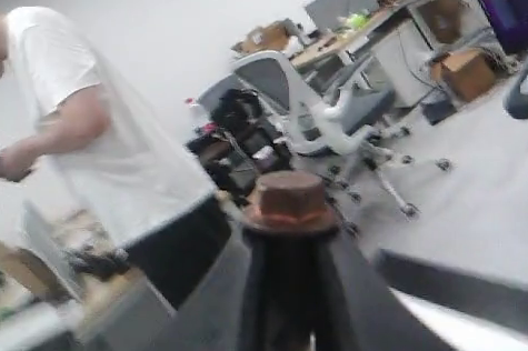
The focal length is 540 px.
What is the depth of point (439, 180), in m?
2.911
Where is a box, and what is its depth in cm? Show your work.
Position in the image: (465, 71)
Opposite edges: (447, 84), (486, 63)
Apparent size = √((486 − 447)² + (84 − 63)²) = 44 px
Physical size ≈ 29.2 cm
Depth = focal length × physical size ÷ apparent size = 540 × 29.2 ÷ 44 = 358.4 cm
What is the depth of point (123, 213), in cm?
145.5
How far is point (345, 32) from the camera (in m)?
4.162
